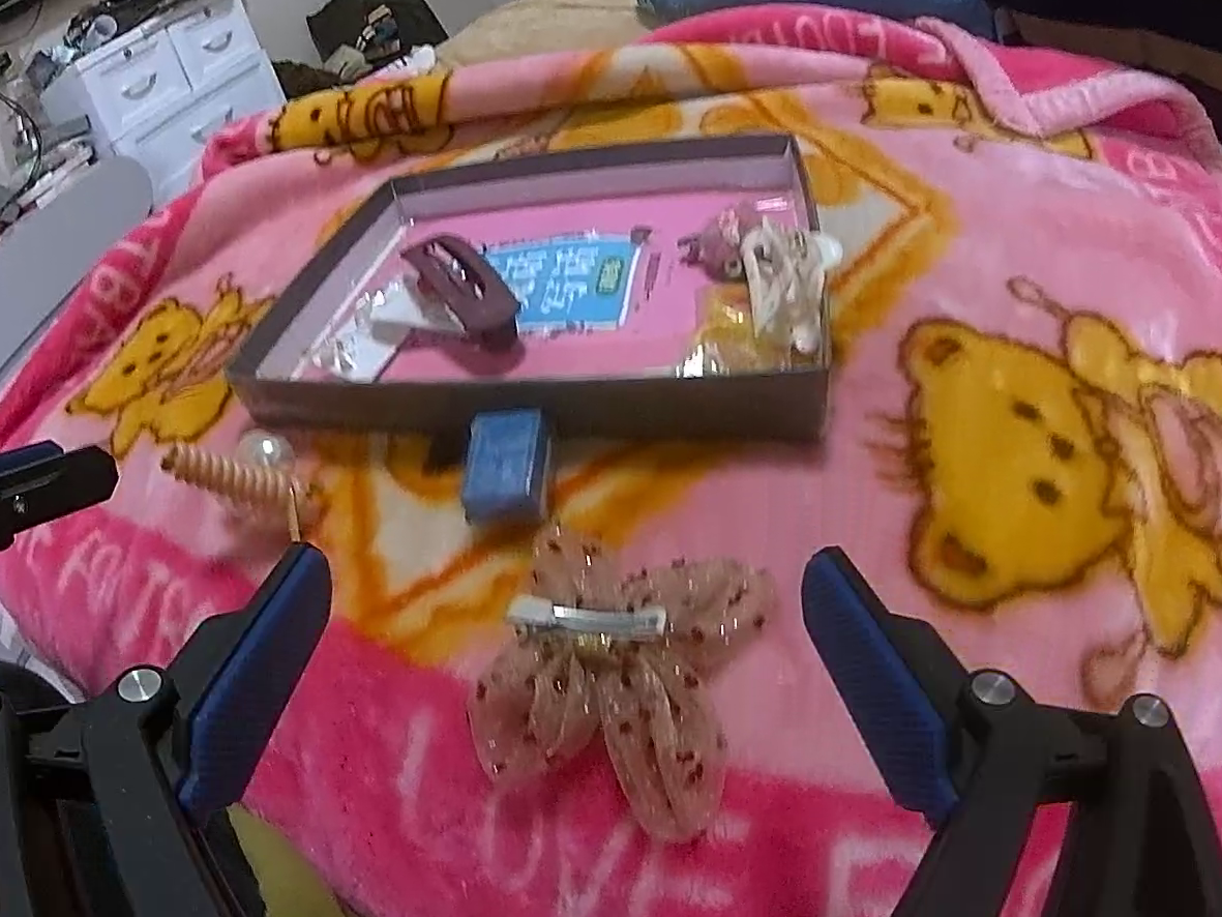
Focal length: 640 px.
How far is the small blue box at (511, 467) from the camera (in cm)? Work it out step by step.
True size ≈ 3.2 cm
Edge pixels: (465, 467), (547, 467)
Apparent size = 547 − 465 = 82 px
Distance = focal length × true size / apparent size = 640 × 3.2 / 82 = 25.0 cm
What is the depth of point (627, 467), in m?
0.25
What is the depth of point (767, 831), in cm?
14.1
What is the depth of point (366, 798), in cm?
18.0
